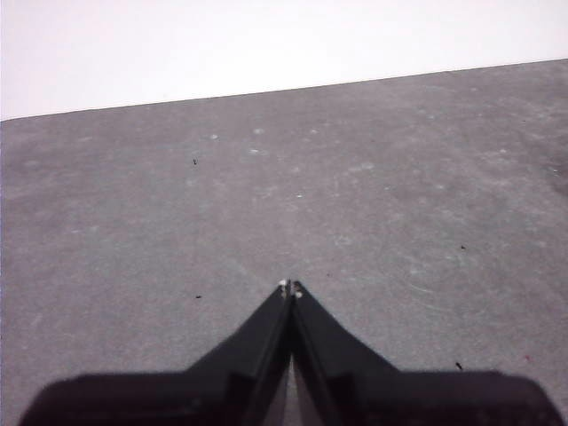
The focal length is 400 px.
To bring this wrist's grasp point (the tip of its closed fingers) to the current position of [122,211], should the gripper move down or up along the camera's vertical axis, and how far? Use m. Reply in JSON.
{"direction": "up", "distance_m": 0.029}

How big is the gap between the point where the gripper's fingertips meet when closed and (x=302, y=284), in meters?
0.187

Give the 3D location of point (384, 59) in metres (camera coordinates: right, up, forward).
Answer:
(0.187, 0.307, 0.804)

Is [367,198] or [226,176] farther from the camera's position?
[226,176]

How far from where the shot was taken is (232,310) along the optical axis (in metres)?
0.298

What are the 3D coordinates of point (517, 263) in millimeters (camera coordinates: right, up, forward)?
(184, -40, 328)

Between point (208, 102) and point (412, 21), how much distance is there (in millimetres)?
420

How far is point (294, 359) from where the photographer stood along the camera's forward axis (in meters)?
0.117

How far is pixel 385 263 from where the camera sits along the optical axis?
33.3cm

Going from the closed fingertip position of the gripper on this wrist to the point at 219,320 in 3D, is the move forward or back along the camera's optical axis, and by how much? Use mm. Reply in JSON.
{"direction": "forward", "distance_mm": 157}

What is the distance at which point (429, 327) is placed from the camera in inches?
10.85

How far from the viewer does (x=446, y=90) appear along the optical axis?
2.437 feet

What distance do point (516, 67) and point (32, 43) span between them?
0.911 meters

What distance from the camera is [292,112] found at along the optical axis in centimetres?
67.5

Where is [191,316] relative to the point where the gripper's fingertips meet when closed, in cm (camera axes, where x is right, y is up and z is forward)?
(-7.2, -4.8, 16.2)

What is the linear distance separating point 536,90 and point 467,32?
0.630ft

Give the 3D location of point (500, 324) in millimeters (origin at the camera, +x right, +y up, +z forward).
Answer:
(143, -76, 276)

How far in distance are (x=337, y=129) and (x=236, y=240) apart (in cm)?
30.0

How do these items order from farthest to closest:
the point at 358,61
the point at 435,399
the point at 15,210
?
the point at 358,61
the point at 15,210
the point at 435,399

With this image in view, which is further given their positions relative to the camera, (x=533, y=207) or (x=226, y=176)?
(x=226, y=176)

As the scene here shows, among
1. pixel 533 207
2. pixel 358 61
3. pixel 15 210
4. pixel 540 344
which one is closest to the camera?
pixel 540 344

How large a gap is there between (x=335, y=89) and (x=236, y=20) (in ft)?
0.712

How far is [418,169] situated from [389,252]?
0.169m

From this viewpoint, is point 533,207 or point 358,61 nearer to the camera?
point 533,207

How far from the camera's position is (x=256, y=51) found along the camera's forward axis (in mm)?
739

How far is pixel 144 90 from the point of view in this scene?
2.391 feet

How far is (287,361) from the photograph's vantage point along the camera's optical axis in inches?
4.83
